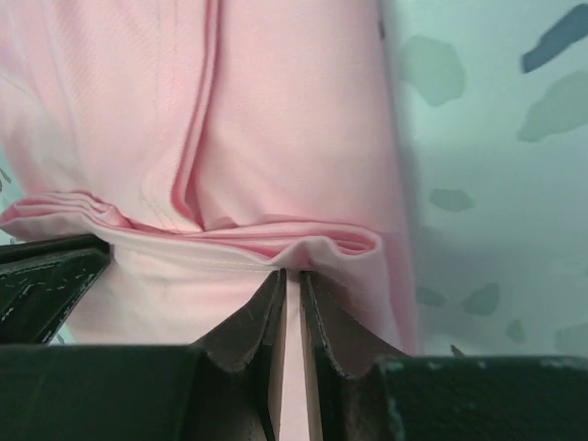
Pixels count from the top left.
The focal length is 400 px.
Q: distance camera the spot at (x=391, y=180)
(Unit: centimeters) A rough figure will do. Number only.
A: 12
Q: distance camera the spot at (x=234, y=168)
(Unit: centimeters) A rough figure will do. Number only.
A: 15
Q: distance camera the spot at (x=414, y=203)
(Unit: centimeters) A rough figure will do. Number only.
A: 12
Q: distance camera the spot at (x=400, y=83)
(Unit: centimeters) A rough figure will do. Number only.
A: 11
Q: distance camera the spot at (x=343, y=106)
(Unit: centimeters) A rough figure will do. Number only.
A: 12
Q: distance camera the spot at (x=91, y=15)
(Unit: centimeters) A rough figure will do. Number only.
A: 15
